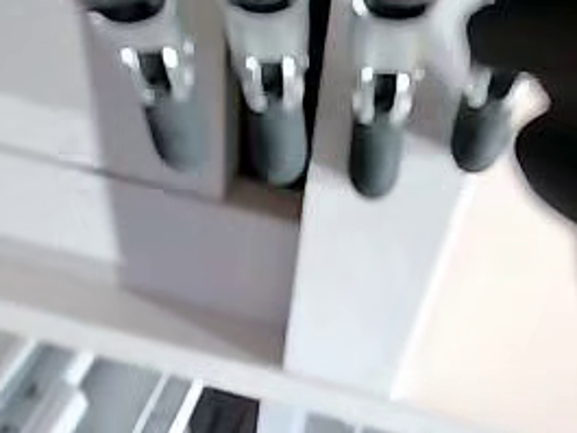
For this image, determine the depth of the point at <66, 79>.
A) 20.3 centimeters B) 14.4 centimeters
A)

Which is nearest the camera out of the point at <316, 109> and the point at <25, 129>?
A) the point at <25, 129> B) the point at <316, 109>
B)

What is the depth value of the point at <59, 57>?
A) 50.8 centimeters B) 81.0 centimeters C) 20.0 centimeters D) 31.9 centimeters
C)

Estimate the real-world distance between the point at <25, 129> and the point at <316, 109>.
A) 9.7 centimeters B) 18.3 centimeters C) 34.5 centimeters
A)

closest to cam between the point at <107, 166> and the point at <142, 1>?
A) the point at <142, 1> B) the point at <107, 166>
A)

Distance of the point at <295, 79> from the lens?
A) 44.4 centimeters B) 24.5 centimeters C) 7.5 centimeters D) 13.5 centimeters
D)

